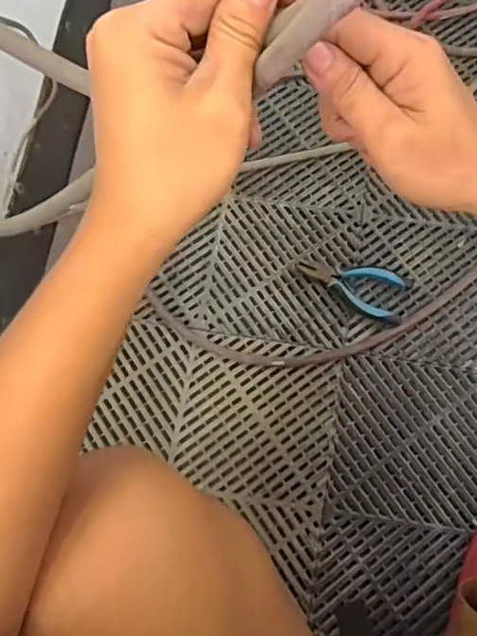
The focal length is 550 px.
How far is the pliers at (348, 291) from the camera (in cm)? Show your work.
Edges: (304, 277), (399, 313)
Real size parallel to the image plane ≈ 14.1 cm
Apparent size = √((399 - 304)² + (313 - 277)²) = 102 px
Distance from the camera = focal length · real size / apparent size = 550 · 14.1 / 102 = 76.0 cm
